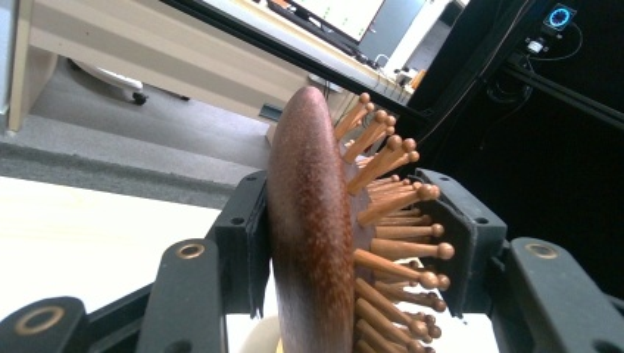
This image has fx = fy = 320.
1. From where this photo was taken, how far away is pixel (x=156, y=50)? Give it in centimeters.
Somewhere near 111.4 cm.
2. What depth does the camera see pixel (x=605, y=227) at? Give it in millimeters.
About 954 mm from the camera.
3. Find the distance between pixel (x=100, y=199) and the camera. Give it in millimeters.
Close to 310 mm.
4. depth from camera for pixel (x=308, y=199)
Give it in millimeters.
75 mm, roughly.
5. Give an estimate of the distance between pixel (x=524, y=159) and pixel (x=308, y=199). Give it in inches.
Close to 53.7 in.
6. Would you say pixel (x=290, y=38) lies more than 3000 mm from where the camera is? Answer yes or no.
No
